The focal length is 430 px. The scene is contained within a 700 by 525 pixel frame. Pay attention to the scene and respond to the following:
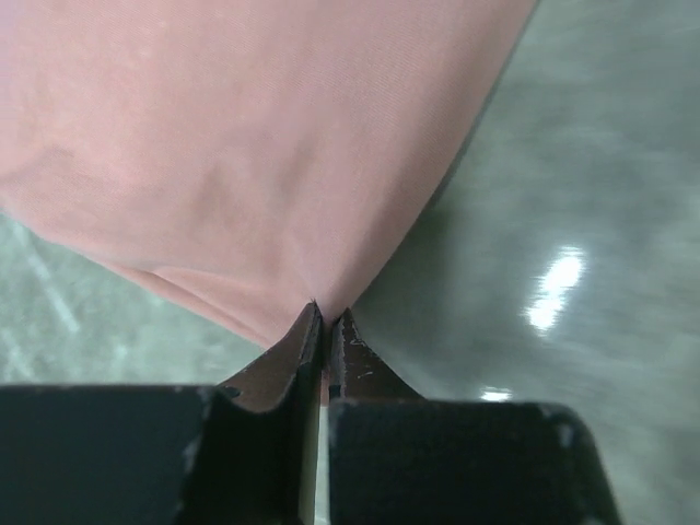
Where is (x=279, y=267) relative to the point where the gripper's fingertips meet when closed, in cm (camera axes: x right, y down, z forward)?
(-2.1, -1.7, 1.6)

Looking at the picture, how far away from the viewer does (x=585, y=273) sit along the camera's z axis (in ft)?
0.463

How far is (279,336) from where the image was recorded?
169mm

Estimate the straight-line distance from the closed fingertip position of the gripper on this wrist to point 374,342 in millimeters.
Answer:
26

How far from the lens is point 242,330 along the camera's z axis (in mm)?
177

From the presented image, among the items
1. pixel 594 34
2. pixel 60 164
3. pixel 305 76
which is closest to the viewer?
pixel 594 34

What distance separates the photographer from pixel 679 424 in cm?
14.3

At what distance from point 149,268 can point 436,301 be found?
0.396 ft

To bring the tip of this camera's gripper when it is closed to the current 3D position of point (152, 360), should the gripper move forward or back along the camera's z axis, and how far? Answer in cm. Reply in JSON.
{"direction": "forward", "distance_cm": 4.8}

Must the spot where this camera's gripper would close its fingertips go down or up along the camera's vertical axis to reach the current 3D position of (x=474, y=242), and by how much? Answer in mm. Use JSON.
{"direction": "up", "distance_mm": 26}

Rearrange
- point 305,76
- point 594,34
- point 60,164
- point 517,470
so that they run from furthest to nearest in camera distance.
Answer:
point 60,164 > point 305,76 > point 594,34 > point 517,470

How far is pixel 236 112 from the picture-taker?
15.9 cm

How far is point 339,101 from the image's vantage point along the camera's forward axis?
14.7 centimetres

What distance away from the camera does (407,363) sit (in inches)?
6.47

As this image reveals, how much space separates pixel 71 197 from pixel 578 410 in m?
0.221

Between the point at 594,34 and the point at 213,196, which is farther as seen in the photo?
the point at 213,196

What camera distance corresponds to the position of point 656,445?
0.146 m

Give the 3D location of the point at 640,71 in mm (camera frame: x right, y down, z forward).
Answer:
(87, -58, 126)

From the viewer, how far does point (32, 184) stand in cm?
18.9

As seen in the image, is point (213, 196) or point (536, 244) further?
point (213, 196)

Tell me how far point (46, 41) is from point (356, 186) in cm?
14.5

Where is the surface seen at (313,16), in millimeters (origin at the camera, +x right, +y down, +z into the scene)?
(-12, -84, 144)

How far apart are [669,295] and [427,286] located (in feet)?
0.254

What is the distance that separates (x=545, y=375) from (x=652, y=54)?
0.350 ft

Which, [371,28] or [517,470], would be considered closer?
[517,470]

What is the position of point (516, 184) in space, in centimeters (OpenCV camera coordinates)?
(5.6, -2.7, 14.1)

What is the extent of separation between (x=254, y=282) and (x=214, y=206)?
0.034 metres
